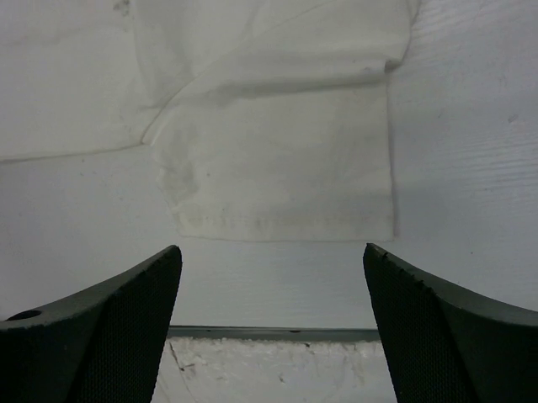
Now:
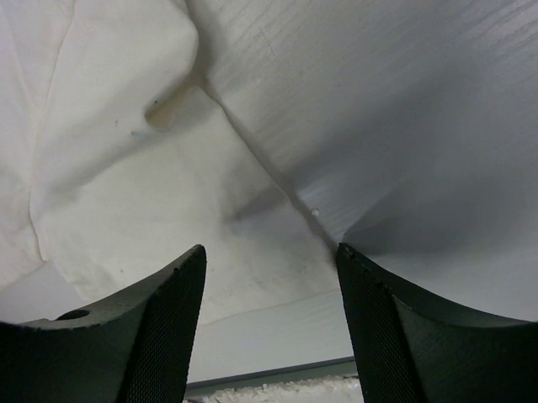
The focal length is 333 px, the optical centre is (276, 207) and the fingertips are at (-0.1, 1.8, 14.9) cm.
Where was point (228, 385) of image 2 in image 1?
[189, 333]
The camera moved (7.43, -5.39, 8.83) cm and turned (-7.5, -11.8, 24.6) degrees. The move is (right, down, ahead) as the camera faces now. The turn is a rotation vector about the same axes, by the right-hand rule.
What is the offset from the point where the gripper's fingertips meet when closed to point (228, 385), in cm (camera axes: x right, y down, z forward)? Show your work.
In image 1: (189, 333)
Lens distortion: small
Without the rotation = (189, 333) rotated by (7.5, 11.8, -24.6) degrees = (307, 294)
Disparity in y = 294 - 385 = -91 px
Pixels from centre = 294 - 207 = 87 px
Depth = (focal length * move down - pixels from centre * move ahead) / disparity = (333 * (-5.39) - 87 * 8.83) / (-91) = (-1794.87 - 768.21) / (-91) = -2563.08 / (-91) = 28.2 cm
Right of the camera ≈ -4.1 cm
Down from the camera ≈ 15.4 cm
Offset = (right, down, depth) - fingertips = (-4.1, 15.4, 28.2) - (-0.1, 1.8, 14.9) = (-4.0, 13.6, 13.3) cm
Between the fingers? no
